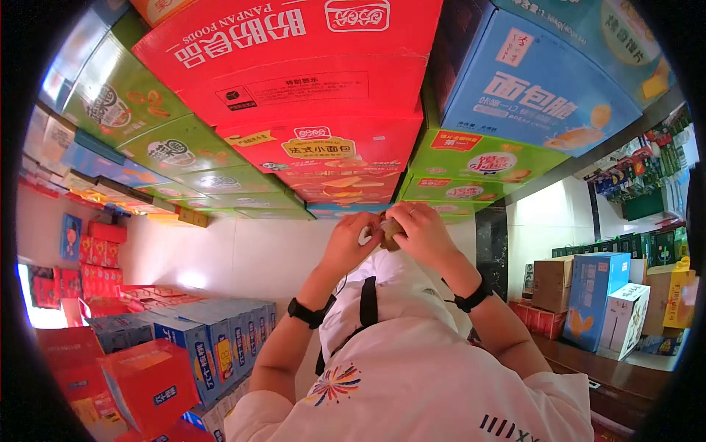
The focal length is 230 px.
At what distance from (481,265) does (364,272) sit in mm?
835

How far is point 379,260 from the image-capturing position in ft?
2.71

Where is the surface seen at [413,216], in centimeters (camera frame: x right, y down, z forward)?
(7.5, -0.4, 31.6)

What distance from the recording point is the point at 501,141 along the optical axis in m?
0.40

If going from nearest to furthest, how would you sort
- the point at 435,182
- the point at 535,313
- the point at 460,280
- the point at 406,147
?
the point at 460,280
the point at 406,147
the point at 435,182
the point at 535,313

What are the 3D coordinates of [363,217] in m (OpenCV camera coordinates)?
(0.005, -0.002, 0.355)

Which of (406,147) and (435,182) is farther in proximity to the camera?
(435,182)

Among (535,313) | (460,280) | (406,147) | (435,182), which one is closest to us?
(460,280)

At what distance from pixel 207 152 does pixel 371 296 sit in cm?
52.9

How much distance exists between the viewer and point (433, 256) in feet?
1.05

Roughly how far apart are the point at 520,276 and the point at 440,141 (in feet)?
4.41

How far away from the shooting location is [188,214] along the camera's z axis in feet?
3.65

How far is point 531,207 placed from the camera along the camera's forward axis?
1.33 metres

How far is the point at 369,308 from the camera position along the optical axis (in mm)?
388

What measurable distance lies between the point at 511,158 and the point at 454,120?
0.24 meters

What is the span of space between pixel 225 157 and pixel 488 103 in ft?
2.00

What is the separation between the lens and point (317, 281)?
34.2 centimetres

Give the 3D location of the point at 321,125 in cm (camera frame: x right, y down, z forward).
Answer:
(-6.8, -16.5, 37.2)

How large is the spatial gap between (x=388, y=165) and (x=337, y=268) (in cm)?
30.1

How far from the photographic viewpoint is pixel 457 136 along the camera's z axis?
40.4cm

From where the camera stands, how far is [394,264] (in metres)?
0.71

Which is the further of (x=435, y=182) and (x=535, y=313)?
(x=535, y=313)
